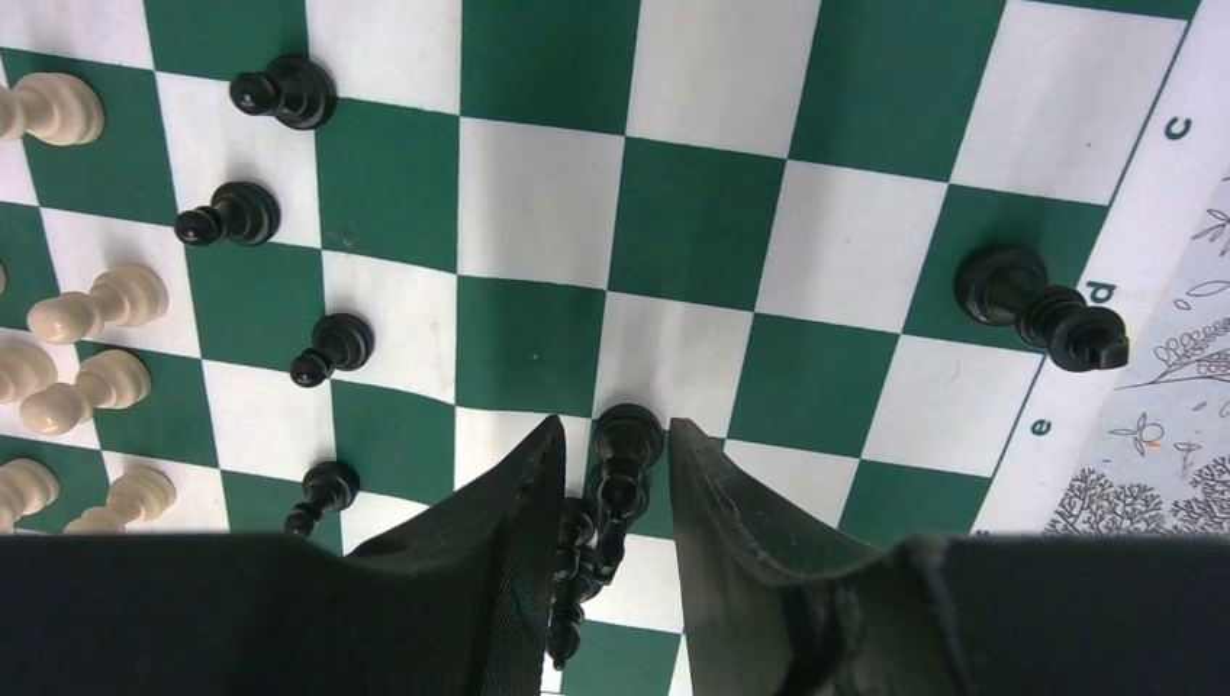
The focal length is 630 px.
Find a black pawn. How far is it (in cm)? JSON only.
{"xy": [287, 93], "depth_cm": 13.4}
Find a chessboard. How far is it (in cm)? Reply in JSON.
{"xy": [647, 202], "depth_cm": 14.7}
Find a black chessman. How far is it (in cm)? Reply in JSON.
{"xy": [1005, 290], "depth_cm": 13.8}
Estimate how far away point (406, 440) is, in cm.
17.9
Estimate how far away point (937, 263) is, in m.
0.148
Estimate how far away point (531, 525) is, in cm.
9.1
